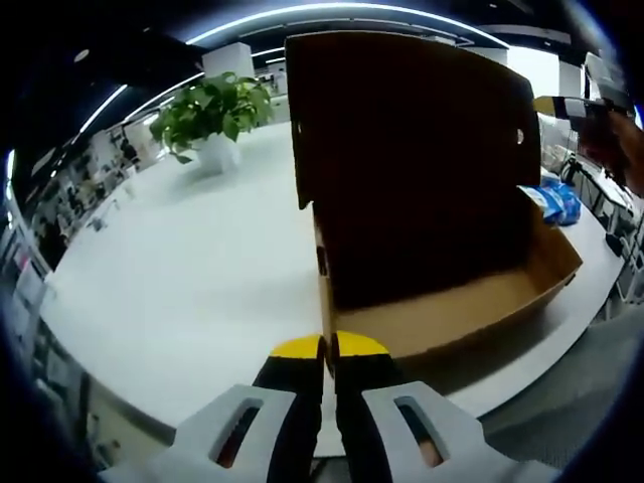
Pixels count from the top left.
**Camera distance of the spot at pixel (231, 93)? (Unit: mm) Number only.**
419

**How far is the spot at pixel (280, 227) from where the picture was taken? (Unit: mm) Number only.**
331

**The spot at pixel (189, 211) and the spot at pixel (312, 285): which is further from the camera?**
spot at pixel (189, 211)

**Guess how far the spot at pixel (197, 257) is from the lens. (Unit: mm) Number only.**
302

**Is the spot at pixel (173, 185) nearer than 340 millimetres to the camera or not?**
nope

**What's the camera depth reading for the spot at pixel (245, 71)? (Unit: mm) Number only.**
3718

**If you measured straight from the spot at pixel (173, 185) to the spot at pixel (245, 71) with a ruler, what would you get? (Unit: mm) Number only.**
5303

